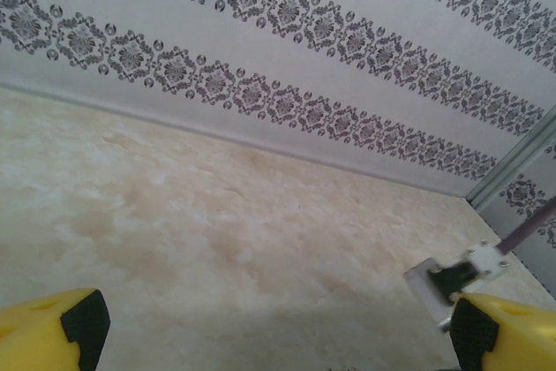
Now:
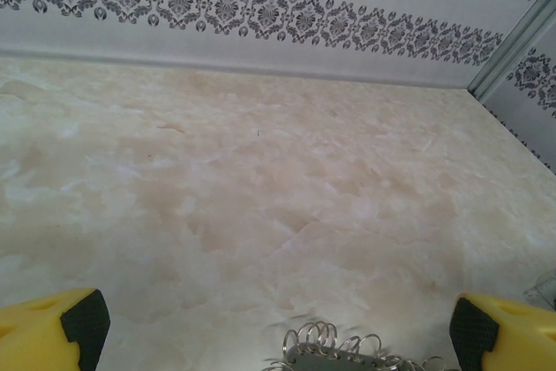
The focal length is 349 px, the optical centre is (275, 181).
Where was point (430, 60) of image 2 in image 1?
[436, 169]
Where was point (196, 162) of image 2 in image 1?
[252, 221]
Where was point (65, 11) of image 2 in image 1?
[166, 88]
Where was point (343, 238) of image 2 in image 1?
[366, 304]
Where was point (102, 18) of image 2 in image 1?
[190, 97]
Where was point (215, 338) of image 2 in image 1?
[268, 365]
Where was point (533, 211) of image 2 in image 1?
hidden
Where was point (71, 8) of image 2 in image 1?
[170, 87]
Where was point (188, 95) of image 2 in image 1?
[246, 167]
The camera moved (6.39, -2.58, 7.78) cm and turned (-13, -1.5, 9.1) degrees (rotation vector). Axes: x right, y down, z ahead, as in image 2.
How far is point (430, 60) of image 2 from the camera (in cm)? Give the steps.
Match in image 1: (436, 169)
Lens distortion: small
Without the rotation = (436, 169) rotated by (13, 1.5, -9.1) degrees = (444, 59)
Disparity in x = 444 − 430 = 14 px
Pixels from centre = 444 − 275 = 169 px
Depth = (focal length × move right − pixels from centre × move ahead) ÷ disparity = (349 × 6.39 − 169 × 7.78) ÷ 14 = (2230.11 − 1314.82) ÷ 14 = 915.29 ÷ 14 = 65.4 cm
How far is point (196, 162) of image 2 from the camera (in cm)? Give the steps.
Match in image 1: (252, 221)
Lens distortion: small
Without the rotation = (252, 221) rotated by (13, 1.5, -9.1) degrees = (261, 144)
Disparity in x = 261 − 196 = 65 px
Pixels from centre = 261 − 275 = -14 px
Depth = (focal length × move right − pixels from centre × move ahead) ÷ disparity = (349 × 6.39 − (-14) × 7.78) ÷ 65 = (2230.11 − (-108.92)) ÷ 65 = 2339.03 ÷ 65 = 36.0 cm
